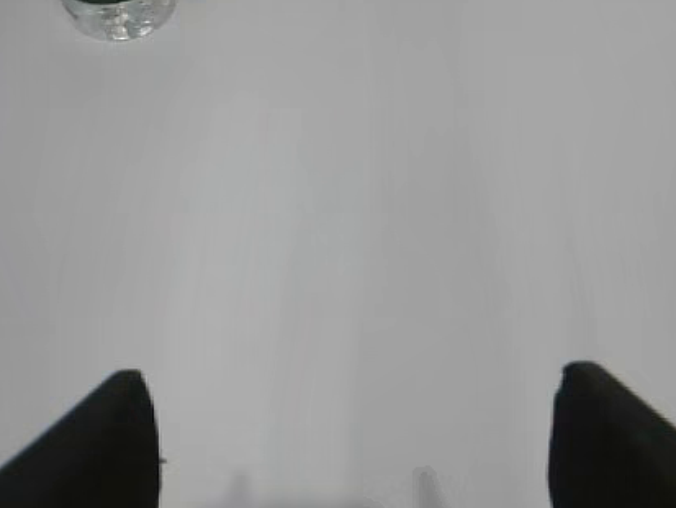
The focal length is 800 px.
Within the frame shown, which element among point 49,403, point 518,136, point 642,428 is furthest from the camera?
point 518,136

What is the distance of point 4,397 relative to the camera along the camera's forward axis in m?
0.31

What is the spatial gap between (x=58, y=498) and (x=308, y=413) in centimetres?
21.7

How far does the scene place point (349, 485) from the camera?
0.931ft

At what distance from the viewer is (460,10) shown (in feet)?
1.43

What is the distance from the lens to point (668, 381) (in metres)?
0.30

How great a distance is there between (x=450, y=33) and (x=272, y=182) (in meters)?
0.14

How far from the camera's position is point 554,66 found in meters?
0.41

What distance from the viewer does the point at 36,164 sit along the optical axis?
37.9 centimetres

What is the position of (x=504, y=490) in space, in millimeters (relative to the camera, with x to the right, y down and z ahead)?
(59, 83, 280)

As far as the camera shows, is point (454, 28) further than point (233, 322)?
Yes

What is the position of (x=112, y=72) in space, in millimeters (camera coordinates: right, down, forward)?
(-114, -92, 415)

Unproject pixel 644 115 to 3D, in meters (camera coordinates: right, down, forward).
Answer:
(0.148, -0.067, 0.384)

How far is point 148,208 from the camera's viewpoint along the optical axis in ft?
1.19

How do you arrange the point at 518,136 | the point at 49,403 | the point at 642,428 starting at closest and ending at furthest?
the point at 642,428, the point at 49,403, the point at 518,136

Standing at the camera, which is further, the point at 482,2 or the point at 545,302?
the point at 482,2

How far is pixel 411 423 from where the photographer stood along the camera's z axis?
0.30m

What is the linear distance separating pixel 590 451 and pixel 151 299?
25.6cm

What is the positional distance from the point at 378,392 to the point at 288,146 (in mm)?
134

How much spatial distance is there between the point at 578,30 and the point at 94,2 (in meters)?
0.25

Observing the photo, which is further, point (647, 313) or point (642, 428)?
point (647, 313)

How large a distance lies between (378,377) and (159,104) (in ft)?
0.61

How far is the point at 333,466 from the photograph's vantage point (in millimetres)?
288
